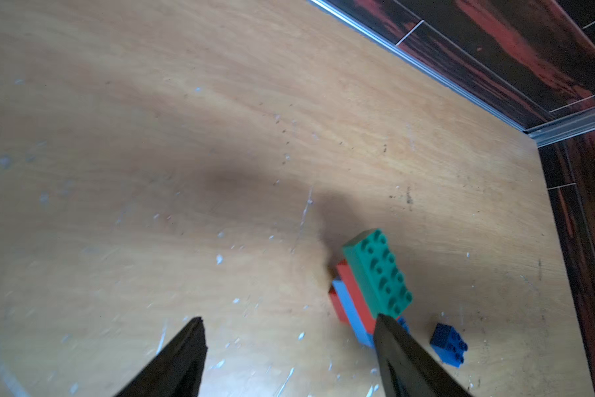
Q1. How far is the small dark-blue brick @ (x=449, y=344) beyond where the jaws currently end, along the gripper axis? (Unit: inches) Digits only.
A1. 4.2

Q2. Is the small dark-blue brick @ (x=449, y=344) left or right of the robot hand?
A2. right

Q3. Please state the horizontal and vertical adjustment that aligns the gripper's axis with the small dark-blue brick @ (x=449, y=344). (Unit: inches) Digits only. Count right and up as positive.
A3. (7.9, -7.2)

